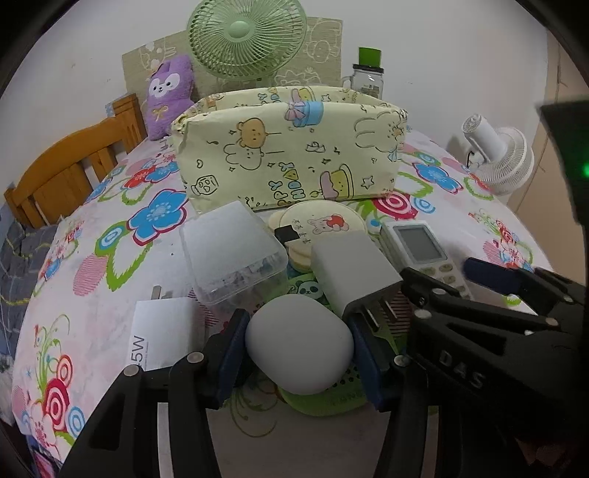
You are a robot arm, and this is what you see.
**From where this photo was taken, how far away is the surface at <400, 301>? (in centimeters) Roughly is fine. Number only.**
14

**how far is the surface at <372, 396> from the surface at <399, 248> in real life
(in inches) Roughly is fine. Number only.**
4

